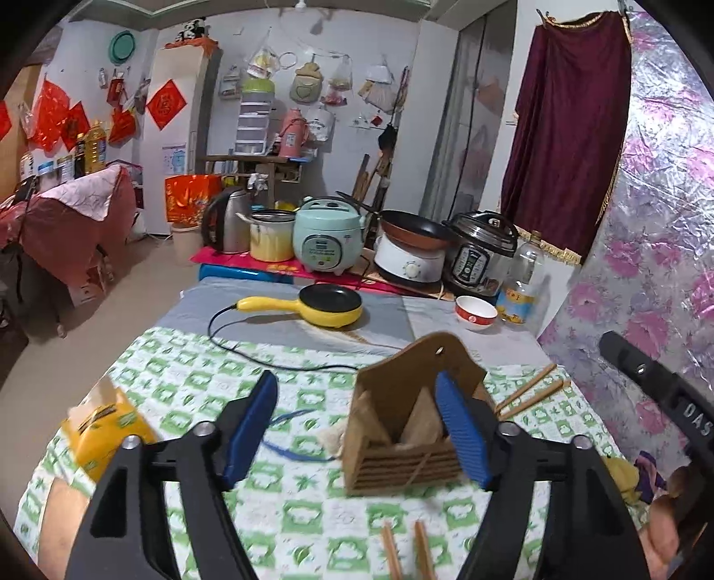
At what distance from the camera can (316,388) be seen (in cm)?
41.4

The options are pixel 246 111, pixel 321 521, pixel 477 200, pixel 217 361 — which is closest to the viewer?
pixel 321 521

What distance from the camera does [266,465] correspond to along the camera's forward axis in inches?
10.86

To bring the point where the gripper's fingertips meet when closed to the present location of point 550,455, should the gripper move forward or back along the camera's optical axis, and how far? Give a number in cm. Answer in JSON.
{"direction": "back", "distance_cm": 7.0}

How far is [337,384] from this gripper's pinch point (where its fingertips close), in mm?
315

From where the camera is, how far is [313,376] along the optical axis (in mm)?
440

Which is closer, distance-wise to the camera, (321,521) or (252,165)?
(321,521)

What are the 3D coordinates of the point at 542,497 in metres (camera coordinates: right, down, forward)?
(0.262, 0.275, 0.249)

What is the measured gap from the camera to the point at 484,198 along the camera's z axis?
113.8 centimetres

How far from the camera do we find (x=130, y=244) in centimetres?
178.3

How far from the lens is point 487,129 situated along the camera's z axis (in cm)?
178.9

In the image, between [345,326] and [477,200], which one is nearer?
[345,326]

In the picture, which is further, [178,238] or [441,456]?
[178,238]

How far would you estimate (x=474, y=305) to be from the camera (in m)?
0.70

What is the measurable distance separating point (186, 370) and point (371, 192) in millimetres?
2079

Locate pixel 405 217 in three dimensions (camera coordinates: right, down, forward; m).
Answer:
(0.165, -0.299, 0.915)

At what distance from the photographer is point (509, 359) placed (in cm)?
56.4

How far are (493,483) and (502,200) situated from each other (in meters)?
1.09

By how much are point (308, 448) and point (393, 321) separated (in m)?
0.41

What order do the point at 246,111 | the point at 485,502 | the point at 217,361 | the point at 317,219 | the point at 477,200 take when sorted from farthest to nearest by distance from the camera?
the point at 477,200 > the point at 246,111 > the point at 317,219 > the point at 217,361 > the point at 485,502

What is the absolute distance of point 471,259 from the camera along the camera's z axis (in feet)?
2.62

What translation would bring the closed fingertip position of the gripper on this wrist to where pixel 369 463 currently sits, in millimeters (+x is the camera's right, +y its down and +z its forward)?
(10, 113, 94)

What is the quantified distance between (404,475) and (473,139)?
2.40 m

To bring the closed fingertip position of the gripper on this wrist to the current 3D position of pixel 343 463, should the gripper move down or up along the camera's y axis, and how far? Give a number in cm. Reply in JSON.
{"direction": "down", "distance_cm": 15.3}

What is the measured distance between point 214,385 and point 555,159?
3.654 ft

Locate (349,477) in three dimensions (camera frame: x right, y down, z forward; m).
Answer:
(-0.009, 0.179, 0.243)

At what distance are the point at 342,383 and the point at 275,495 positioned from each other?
0.727 feet
